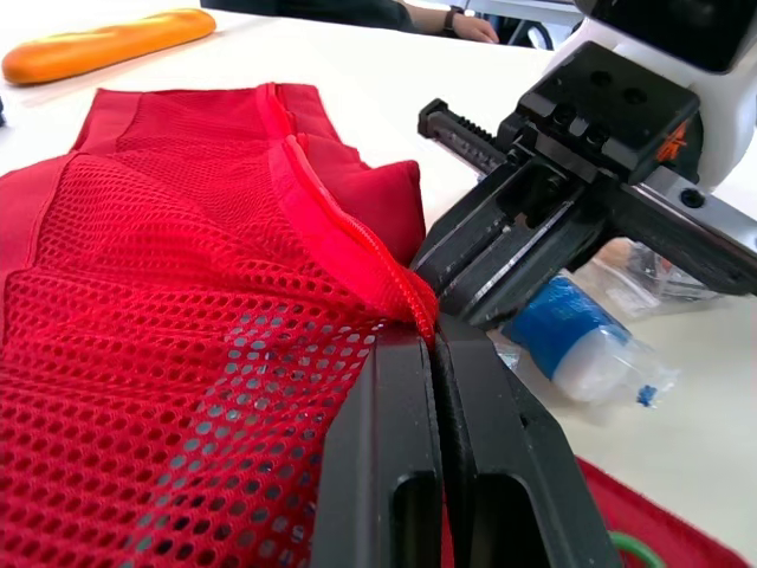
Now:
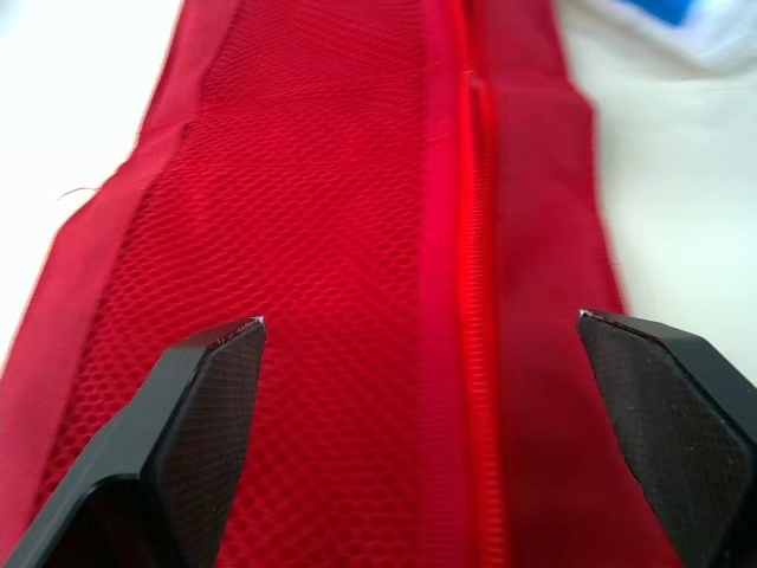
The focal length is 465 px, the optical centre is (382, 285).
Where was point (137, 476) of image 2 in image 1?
on the gripper
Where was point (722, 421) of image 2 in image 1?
on the gripper
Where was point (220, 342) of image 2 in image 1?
on the gripper
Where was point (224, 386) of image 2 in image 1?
on the gripper
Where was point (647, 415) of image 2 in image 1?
on the gripper
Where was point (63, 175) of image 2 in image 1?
out of view
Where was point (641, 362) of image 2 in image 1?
on the gripper
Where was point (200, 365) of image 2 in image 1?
on the gripper
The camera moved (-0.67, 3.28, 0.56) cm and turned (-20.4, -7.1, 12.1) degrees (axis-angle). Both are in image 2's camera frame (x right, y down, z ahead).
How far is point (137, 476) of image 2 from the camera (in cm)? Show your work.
Same point in image 1: it moves with the camera, so can't triangulate
Estimated depth ~ 5.4 cm
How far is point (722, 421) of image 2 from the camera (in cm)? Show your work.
Same point in image 1: it moves with the camera, so can't triangulate
Estimated depth ~ 5.8 cm
